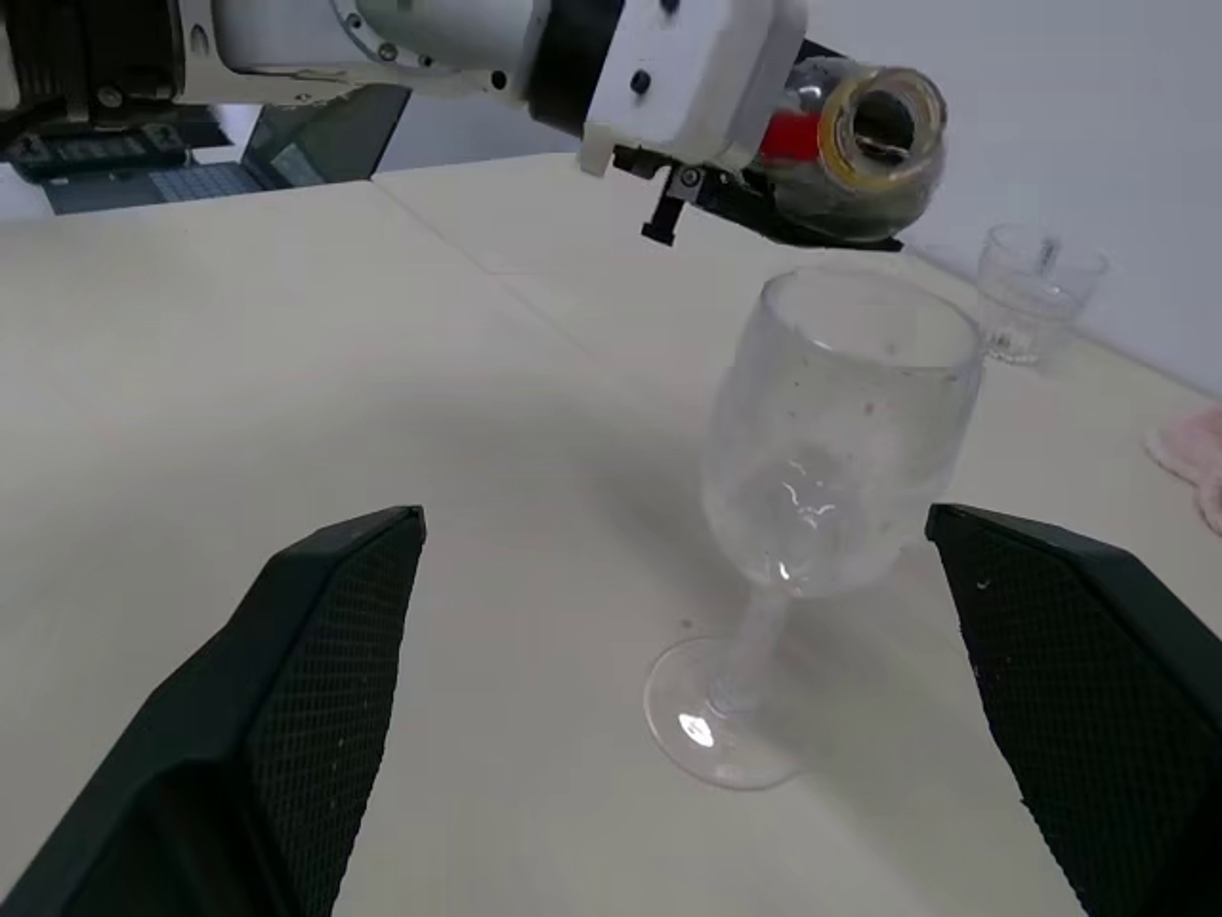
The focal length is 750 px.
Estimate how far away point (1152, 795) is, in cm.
6.4
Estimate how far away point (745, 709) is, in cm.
30.1
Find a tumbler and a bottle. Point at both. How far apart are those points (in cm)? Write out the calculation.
Tumbler: at (1035, 287), depth ≈ 55.9 cm
Bottle: at (871, 142), depth ≈ 20.4 cm
Difference across the image ≈ 25.4 cm
Depth difference = 55.9 − 20.4 = 35.5 cm
Total distance = √(difference across the image² + depth difference²) = √(25.4² + 35.5²) = 43.7 cm
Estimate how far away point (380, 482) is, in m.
0.377
